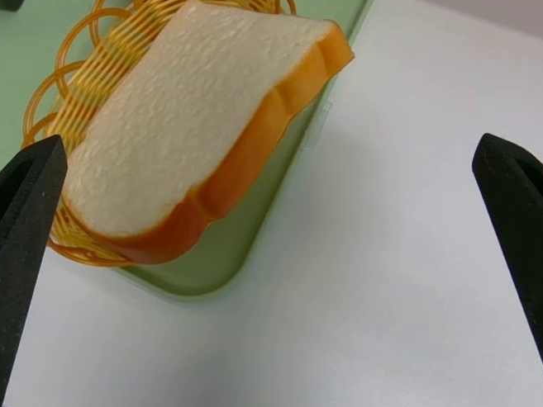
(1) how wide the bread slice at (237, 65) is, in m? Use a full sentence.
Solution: The estimated width of the bread slice at (237, 65) is 0.131 m.
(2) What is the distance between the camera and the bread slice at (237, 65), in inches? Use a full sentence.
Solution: The camera is separated from the bread slice at (237, 65) by 9.5 in.
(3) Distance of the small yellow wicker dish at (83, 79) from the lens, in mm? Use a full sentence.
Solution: The range from the camera to the small yellow wicker dish at (83, 79) is 286 mm.
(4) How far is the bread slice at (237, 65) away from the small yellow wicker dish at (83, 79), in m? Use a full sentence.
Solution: The vector from the bread slice at (237, 65) to the small yellow wicker dish at (83, 79) has a length of 0.093 m.
